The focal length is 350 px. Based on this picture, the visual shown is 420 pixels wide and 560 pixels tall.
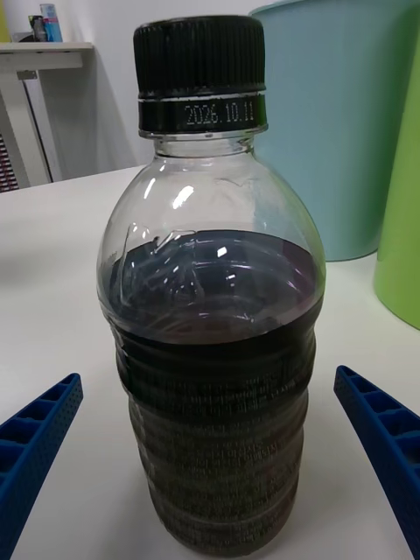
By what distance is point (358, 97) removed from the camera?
27.1 cm

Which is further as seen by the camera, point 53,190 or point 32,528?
point 53,190

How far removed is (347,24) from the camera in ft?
0.813

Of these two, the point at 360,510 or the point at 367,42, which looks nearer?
the point at 360,510

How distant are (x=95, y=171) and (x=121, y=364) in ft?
5.561

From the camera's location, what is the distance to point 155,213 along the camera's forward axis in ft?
0.273

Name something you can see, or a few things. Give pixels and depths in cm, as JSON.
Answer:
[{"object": "bottle", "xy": [211, 306], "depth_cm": 8.0}]

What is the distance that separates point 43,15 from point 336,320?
154.6 centimetres

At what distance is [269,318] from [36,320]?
0.888 ft

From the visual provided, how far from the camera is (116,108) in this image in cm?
118.2

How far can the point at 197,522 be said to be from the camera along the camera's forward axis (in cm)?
12.7

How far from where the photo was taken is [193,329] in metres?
0.080

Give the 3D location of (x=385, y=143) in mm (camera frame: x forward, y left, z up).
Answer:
(294, -154, 120)

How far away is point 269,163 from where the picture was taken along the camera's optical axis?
1.108ft

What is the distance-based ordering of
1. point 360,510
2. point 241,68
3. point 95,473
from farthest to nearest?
point 95,473
point 360,510
point 241,68

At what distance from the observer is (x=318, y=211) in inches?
12.91

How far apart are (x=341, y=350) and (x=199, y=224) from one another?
0.199 meters

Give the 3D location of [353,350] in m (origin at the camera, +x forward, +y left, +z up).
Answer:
(0.243, -0.104, -0.048)
